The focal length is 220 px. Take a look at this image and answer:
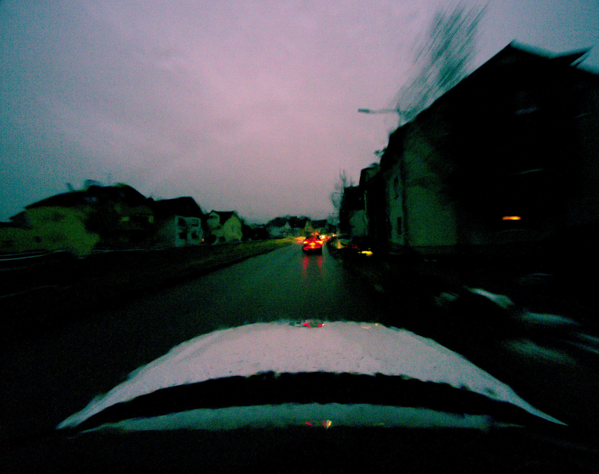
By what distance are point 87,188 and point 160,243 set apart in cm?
1210

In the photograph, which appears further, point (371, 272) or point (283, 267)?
point (283, 267)

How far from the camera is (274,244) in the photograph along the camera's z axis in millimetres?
30900

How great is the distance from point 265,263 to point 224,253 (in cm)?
332

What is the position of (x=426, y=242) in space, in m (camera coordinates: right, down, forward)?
(6.86, 0.40, 12.57)

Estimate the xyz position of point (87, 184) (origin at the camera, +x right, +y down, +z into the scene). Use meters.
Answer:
(-31.50, -7.34, 32.64)

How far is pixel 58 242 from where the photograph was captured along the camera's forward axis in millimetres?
29573

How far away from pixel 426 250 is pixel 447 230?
1.52 m

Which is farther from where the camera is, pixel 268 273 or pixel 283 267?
pixel 283 267

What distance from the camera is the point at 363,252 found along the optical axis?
12.5 metres

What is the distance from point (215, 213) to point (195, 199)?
12.5 metres

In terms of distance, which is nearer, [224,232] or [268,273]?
[268,273]

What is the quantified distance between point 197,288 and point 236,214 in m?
59.9

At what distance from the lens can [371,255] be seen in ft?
41.2

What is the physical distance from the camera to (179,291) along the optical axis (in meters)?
6.35

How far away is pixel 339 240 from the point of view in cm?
2072

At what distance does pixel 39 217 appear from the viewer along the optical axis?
99.5 feet

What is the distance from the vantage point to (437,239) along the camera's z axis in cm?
1248

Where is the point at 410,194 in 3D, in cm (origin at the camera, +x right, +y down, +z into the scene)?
(607, -229, 1275)

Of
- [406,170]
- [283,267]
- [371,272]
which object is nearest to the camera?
[406,170]

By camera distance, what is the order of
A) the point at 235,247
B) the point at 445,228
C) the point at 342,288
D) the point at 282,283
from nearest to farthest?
the point at 342,288
the point at 282,283
the point at 445,228
the point at 235,247

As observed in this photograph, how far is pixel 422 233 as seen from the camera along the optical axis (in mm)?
12629

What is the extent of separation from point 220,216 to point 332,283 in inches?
2210
